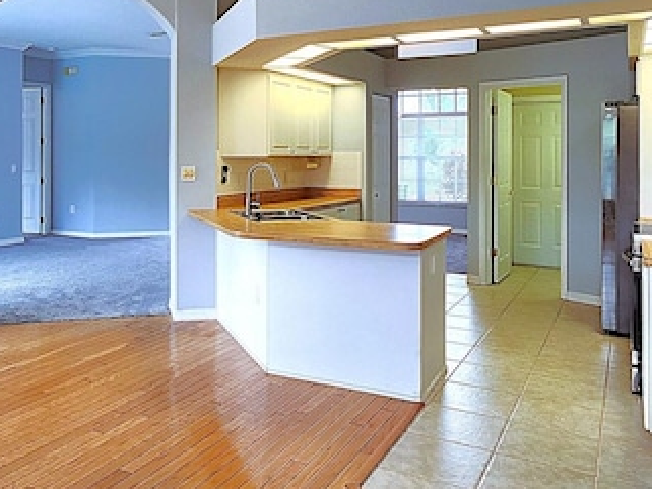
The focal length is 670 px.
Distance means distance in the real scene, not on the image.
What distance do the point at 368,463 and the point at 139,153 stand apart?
26.5 feet

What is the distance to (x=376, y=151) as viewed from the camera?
315 inches

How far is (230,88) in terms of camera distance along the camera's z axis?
18.3 feet

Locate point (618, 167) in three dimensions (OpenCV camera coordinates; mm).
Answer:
(2258, -636, 5573)

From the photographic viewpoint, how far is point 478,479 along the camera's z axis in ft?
9.92

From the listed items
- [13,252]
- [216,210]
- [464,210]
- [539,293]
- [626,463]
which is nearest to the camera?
[626,463]

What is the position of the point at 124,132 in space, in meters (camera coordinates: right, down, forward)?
(-3.19, -1.76, 10.07)

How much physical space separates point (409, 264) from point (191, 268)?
2234 mm

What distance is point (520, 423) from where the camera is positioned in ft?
12.0

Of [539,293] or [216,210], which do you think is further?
[539,293]

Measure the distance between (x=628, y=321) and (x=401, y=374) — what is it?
7.79ft

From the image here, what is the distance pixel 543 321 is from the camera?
587cm

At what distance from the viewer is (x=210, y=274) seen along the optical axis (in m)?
5.53

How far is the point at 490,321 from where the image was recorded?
5818 mm

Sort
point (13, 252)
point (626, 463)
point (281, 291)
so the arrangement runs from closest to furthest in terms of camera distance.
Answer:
point (626, 463) < point (281, 291) < point (13, 252)

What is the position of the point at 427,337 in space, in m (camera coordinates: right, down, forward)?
(0.56, 0.52, 4.03)

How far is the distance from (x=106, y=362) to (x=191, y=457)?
1.53 metres

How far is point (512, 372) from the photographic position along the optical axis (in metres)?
4.49

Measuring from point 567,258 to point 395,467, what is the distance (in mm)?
4277

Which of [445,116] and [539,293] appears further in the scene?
[445,116]

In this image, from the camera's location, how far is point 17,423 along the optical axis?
3.34 metres

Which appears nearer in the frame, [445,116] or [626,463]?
[626,463]

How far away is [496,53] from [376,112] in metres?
1.48
